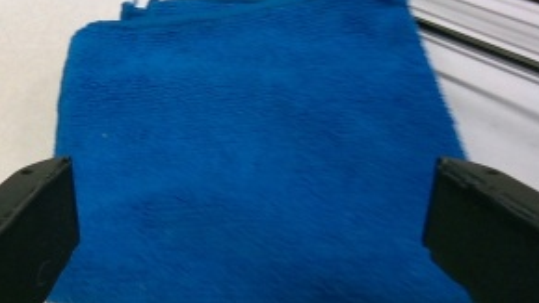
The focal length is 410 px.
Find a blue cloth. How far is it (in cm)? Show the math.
Location: (255, 127)
Edge pixels: (57, 152), (459, 140)
Apparent size = √((459 - 57)² + (152 - 140)²) = 402 px
Real size ≈ 16.1 cm
Distance = focal length × real size / apparent size = 410 × 16.1 / 402 = 16.4 cm
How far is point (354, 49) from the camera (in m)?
0.181
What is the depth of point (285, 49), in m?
0.187
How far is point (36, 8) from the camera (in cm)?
25.8
